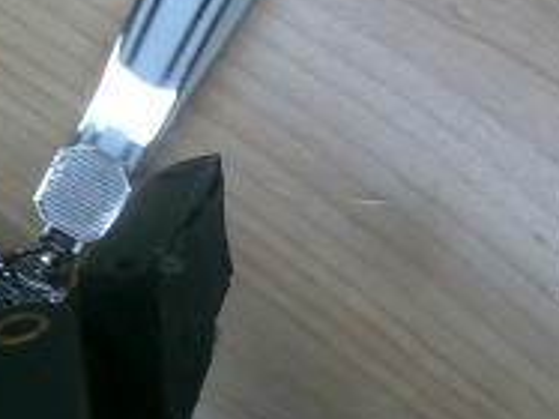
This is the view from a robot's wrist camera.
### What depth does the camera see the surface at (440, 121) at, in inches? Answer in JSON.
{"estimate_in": 5.7}

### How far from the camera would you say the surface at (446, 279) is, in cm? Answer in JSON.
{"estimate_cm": 14.5}

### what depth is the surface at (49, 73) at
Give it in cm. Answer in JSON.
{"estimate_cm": 14.4}

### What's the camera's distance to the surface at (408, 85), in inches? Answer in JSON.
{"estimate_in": 5.6}

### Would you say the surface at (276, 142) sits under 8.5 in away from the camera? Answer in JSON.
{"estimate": true}

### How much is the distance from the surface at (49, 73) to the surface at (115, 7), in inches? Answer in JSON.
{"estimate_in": 0.8}

